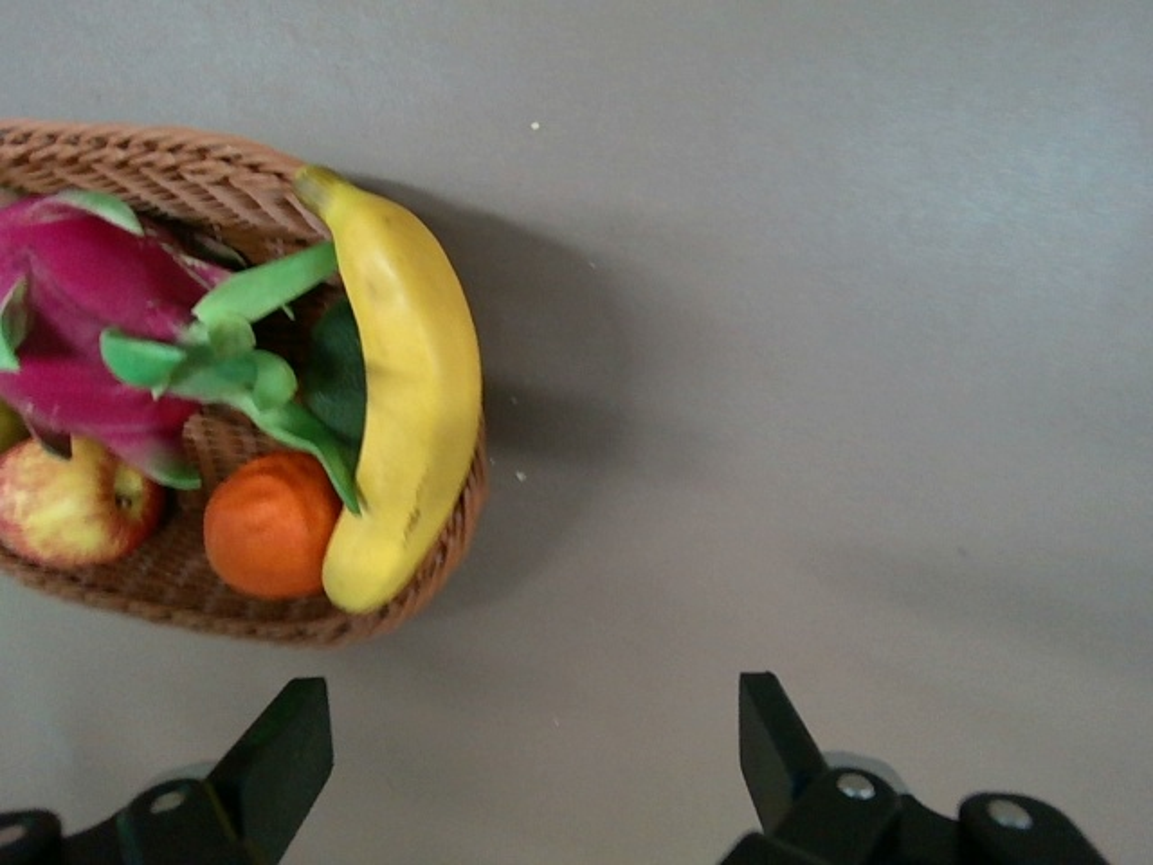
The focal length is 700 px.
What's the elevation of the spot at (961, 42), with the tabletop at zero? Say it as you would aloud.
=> Zero centimetres.
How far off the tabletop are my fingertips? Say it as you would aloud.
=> Twenty centimetres.
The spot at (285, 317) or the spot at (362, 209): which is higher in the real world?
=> The spot at (362, 209).
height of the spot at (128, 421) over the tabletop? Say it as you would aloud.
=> Nine centimetres.
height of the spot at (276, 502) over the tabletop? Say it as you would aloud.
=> Eight centimetres.
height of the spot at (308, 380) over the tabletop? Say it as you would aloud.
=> Seven centimetres.
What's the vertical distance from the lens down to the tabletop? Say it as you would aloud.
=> Thirty-three centimetres.
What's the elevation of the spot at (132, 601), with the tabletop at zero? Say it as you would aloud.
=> Six centimetres.
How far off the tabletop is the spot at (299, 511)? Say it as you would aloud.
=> Seven centimetres.
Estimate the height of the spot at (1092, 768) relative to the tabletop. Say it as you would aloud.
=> Zero centimetres.
